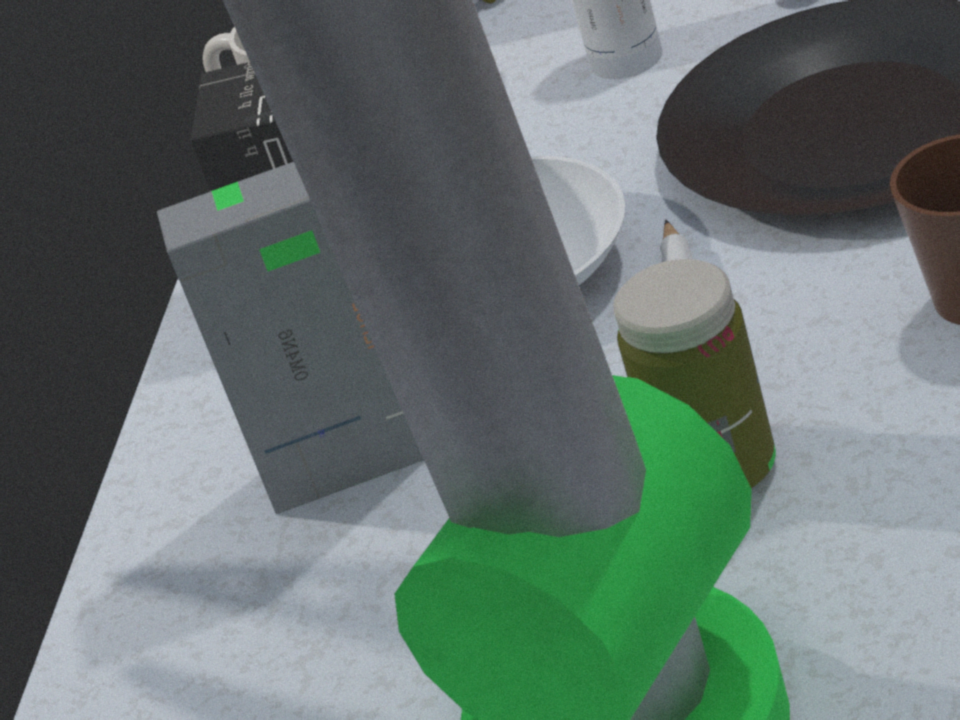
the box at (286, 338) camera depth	1189 millimetres
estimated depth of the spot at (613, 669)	929 millimetres
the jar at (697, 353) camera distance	1108 millimetres
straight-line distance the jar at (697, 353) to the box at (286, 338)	211 millimetres
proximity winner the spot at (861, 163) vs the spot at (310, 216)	the spot at (310, 216)
